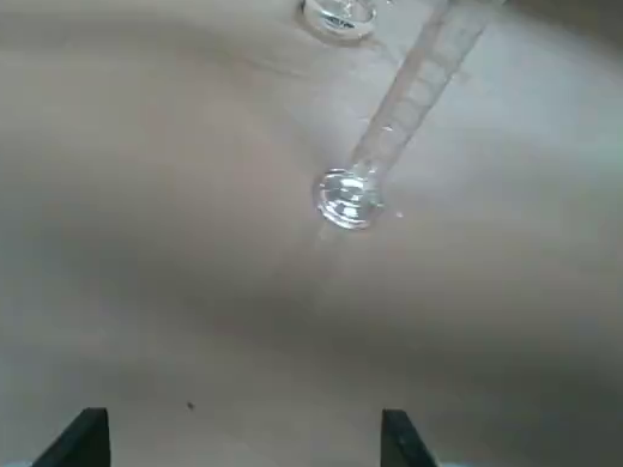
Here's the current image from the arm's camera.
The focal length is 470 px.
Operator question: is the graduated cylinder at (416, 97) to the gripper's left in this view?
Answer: No.
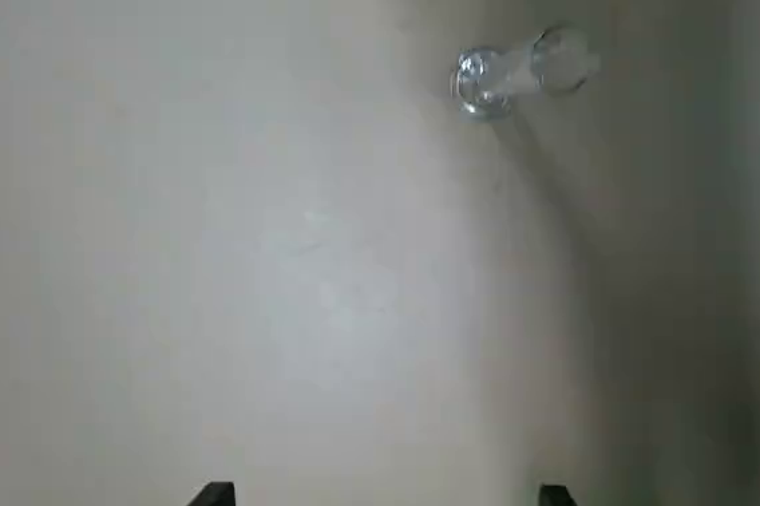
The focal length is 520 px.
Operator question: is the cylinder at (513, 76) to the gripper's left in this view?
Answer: No.
